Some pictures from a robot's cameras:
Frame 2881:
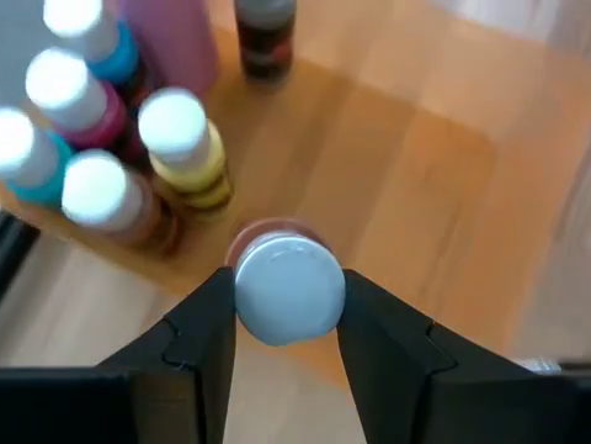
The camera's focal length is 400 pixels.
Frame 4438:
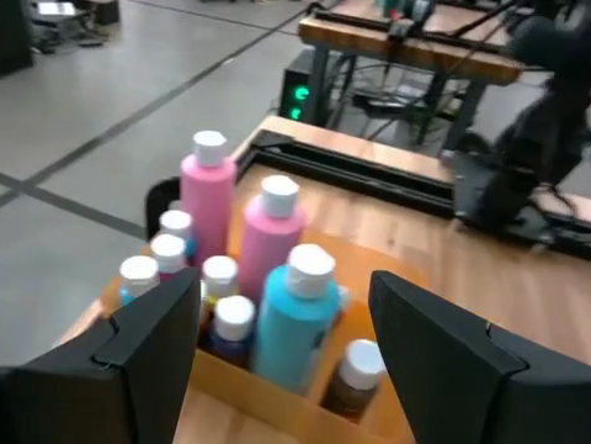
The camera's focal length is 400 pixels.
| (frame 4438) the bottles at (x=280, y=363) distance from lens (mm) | 276 |
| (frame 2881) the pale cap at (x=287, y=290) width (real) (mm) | 27 |
